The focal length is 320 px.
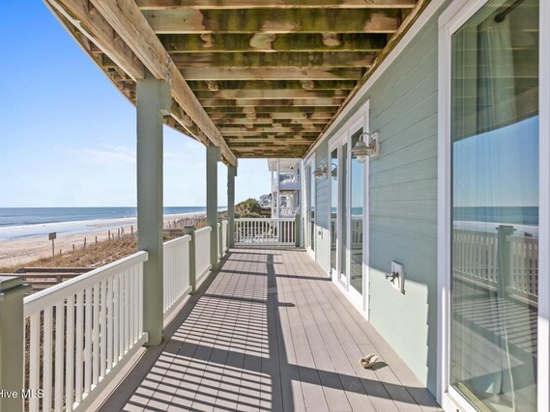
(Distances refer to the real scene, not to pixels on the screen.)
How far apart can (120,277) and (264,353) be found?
51.5 inches

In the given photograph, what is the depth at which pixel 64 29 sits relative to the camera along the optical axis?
241cm

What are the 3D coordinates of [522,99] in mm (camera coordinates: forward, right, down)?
(1404, 1046, -450)

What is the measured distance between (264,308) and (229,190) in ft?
16.7

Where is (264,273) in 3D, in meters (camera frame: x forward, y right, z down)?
(5.79, -0.20, 1.21)

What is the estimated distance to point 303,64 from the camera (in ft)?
10.2

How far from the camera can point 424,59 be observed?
7.46 ft

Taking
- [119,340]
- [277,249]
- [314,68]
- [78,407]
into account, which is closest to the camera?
[78,407]

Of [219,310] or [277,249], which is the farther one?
[277,249]

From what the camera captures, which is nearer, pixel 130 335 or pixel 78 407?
pixel 78 407

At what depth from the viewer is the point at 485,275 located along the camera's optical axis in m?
1.61

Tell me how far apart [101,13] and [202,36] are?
984mm

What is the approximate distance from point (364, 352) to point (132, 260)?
205 centimetres

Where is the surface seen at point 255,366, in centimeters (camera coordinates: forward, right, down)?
(249, -15, 124)

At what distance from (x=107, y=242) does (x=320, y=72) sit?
14.1 metres

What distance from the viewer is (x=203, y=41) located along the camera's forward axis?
2772 millimetres

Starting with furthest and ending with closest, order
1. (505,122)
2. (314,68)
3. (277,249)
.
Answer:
(277,249), (314,68), (505,122)

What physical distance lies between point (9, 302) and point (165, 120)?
3.87 meters

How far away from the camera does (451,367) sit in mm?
1954

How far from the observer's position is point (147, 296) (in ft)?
9.23

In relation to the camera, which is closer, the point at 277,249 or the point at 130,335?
the point at 130,335

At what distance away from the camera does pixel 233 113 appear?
4.78 meters

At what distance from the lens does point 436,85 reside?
2.11m
